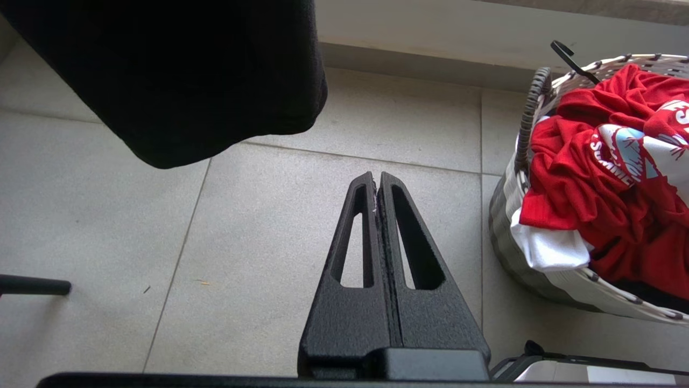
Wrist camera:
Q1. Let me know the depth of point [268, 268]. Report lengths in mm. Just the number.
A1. 684

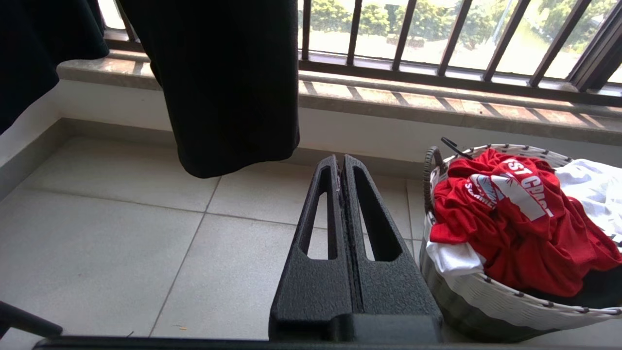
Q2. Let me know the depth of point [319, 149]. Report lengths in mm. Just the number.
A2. 1005

